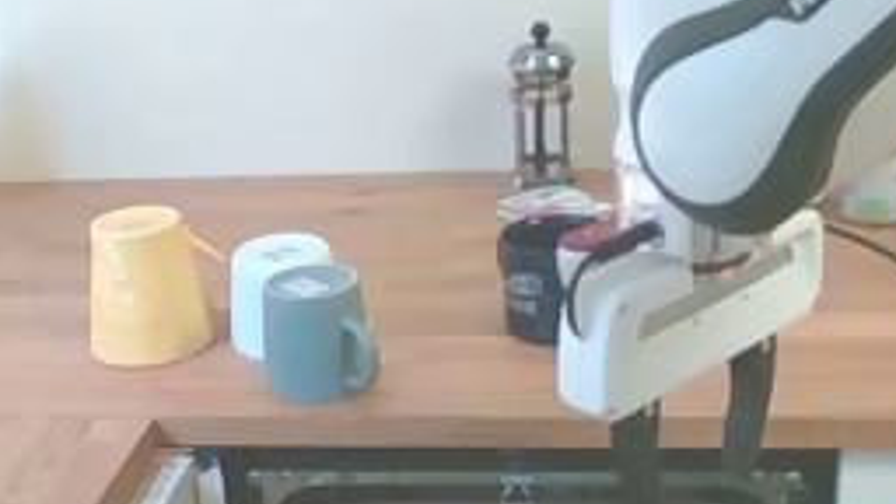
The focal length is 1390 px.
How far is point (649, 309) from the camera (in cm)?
75.0
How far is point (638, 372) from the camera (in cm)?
75.3
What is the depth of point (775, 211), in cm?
61.0
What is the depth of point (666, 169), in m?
0.624
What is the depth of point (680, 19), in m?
0.699
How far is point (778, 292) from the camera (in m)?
0.822
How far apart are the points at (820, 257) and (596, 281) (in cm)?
18.1
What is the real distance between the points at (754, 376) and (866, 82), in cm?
30.5
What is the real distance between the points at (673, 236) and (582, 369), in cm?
8.6
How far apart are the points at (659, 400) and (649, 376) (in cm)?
3.0
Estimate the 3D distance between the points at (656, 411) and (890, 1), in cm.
29.8
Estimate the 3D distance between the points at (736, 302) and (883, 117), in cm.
19.0
